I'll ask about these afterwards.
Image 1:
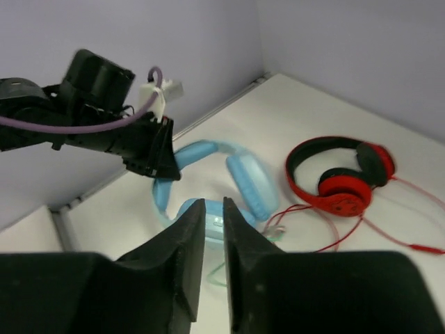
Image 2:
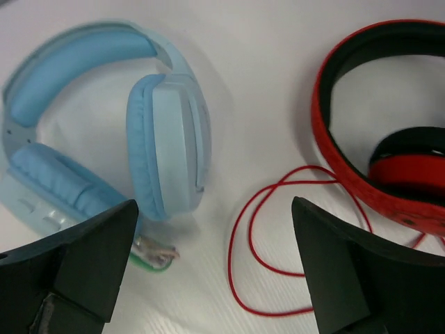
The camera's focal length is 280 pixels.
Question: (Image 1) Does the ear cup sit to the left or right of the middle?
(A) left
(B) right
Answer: B

